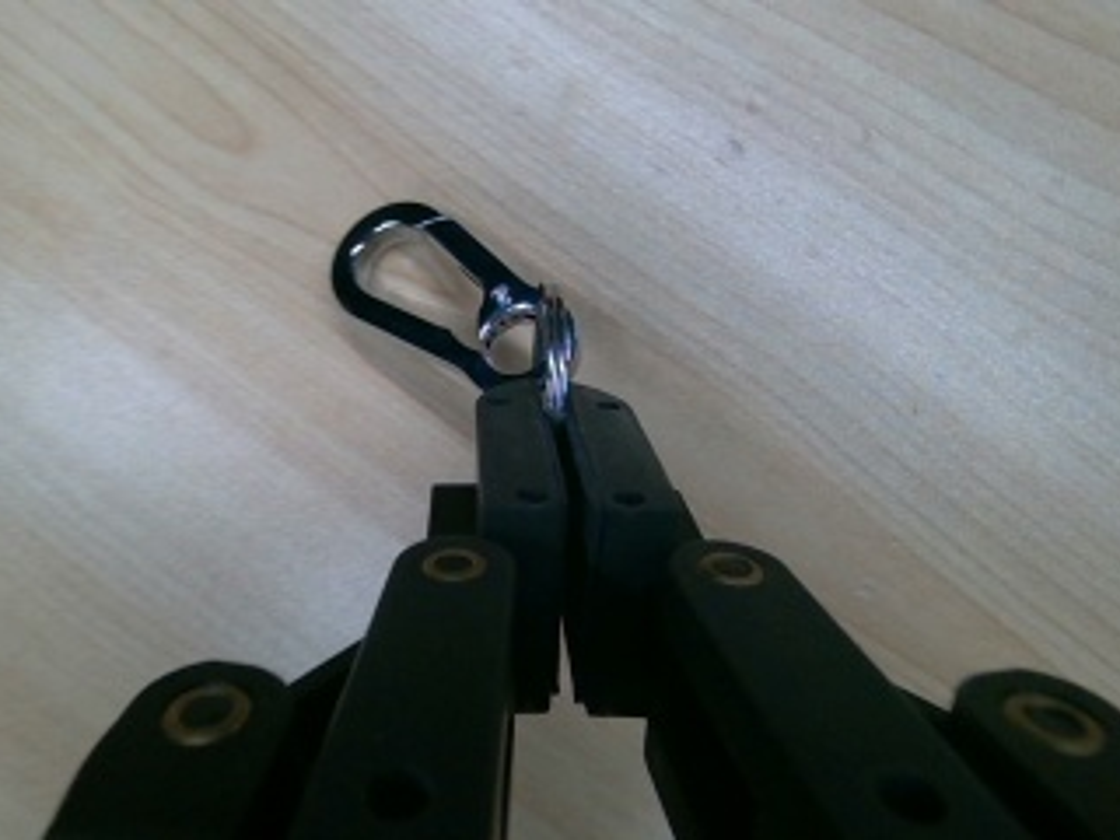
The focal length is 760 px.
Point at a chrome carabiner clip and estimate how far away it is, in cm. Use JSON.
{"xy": [400, 222], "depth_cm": 13.6}
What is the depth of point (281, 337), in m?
0.137
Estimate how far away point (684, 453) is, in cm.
13.2
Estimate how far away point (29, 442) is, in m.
0.140
